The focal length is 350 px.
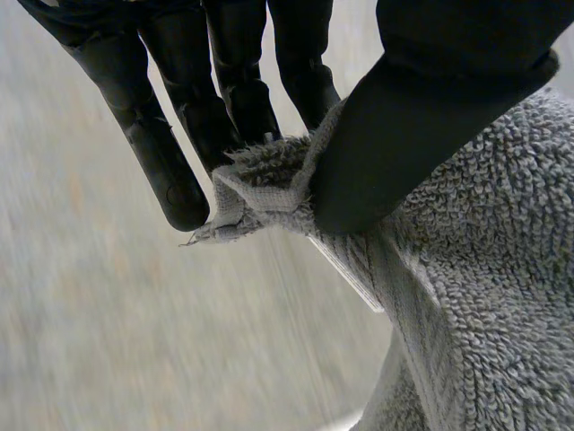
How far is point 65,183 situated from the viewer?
0.651 metres

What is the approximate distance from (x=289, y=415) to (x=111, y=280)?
42.9 cm

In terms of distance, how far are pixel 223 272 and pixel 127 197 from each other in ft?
0.774

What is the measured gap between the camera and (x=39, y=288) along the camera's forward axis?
2.004 ft

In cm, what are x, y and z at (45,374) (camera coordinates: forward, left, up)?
(59.1, 41.1, -26.5)

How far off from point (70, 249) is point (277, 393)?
0.478 metres

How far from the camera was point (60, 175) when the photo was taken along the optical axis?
0.650 m

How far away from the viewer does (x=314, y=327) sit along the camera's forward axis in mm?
737

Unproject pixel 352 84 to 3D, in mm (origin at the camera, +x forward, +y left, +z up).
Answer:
(870, -159, 331)

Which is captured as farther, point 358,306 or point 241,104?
point 358,306

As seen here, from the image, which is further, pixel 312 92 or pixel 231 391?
pixel 231 391

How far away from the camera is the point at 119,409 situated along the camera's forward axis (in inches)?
24.12

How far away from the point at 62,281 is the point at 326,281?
1.656 feet

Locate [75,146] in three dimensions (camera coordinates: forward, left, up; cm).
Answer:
(66.5, 40.4, 13.6)

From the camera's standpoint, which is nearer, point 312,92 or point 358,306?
point 312,92

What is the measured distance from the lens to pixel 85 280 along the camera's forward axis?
0.633m

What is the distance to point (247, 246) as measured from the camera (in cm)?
72.7

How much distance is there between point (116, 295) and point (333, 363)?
0.450 meters

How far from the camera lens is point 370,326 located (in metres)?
0.773

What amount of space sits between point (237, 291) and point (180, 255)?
132 mm

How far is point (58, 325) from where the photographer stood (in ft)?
1.999
